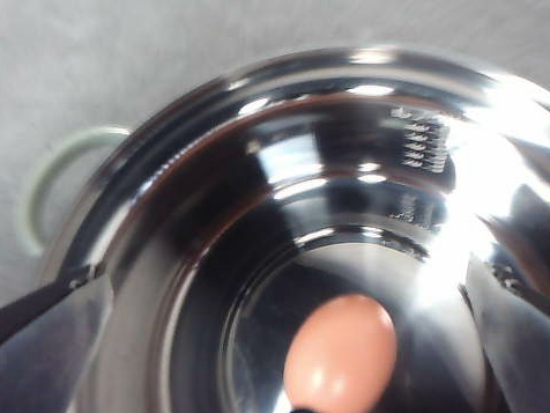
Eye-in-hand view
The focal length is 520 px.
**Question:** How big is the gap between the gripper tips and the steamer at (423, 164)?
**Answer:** around 13.6 cm

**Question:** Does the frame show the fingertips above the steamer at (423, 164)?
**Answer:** no

